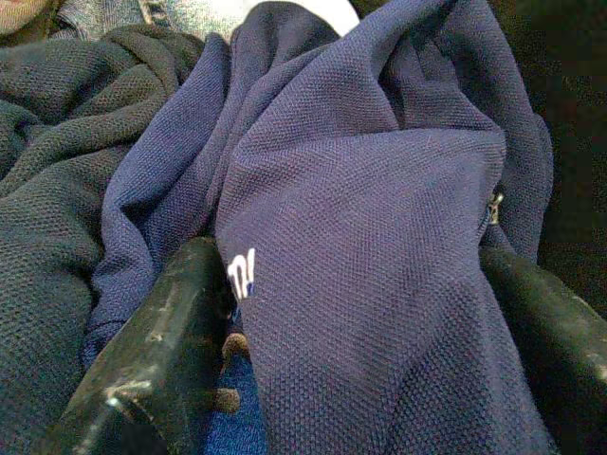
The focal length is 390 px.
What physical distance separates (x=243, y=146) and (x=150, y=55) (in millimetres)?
54

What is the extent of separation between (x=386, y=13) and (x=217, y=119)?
0.164 feet

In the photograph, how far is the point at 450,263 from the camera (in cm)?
6.6

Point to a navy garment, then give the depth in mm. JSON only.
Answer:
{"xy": [378, 237], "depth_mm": 69}

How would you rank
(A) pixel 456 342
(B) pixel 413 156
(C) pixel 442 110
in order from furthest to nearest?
1. (C) pixel 442 110
2. (B) pixel 413 156
3. (A) pixel 456 342

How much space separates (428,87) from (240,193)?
0.192ft

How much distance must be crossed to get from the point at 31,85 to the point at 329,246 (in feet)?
0.294

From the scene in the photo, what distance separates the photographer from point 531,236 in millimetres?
112

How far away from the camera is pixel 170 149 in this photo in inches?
3.71

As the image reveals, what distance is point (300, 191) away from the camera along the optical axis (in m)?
0.075

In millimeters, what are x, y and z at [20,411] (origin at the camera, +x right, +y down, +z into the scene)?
(-45, 29, 60)

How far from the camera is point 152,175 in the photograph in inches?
3.57

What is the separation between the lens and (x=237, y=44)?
0.355 feet

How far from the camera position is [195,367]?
0.063 meters

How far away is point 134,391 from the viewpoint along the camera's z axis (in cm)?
5.3

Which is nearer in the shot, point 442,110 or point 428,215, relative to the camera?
point 428,215

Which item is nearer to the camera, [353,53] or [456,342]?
[456,342]

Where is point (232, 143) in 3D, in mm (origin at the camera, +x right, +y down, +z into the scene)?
(-18, -20, 94)
